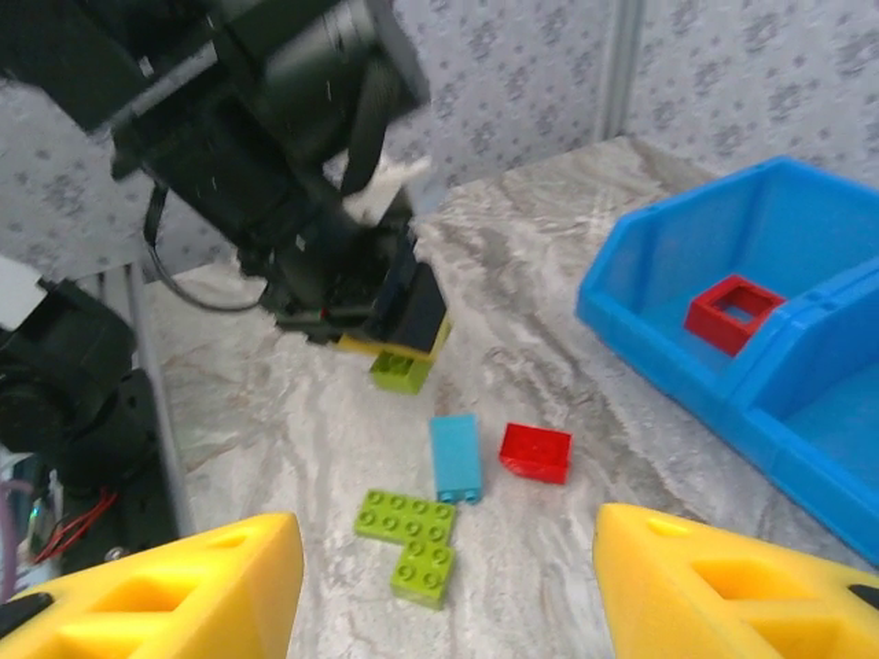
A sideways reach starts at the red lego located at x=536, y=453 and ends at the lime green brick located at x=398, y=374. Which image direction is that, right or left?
left
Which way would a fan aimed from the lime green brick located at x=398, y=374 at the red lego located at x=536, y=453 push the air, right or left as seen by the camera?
right
